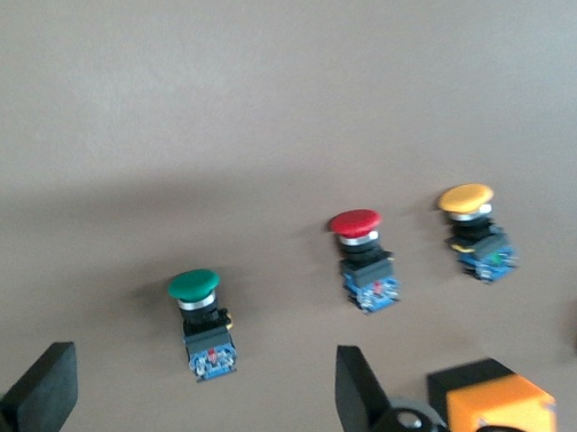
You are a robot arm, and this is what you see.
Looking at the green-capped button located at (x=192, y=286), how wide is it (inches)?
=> Best guess: 1.5 inches.
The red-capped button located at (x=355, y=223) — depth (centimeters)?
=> The camera is 34.7 centimeters from the red-capped button located at (x=355, y=223).
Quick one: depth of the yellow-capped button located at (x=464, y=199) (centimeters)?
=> Roughly 36.3 centimeters.
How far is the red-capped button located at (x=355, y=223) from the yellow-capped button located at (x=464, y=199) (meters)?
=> Around 0.098 meters, point to point.
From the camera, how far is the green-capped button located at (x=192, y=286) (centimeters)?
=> I'd estimate 32.8 centimeters.
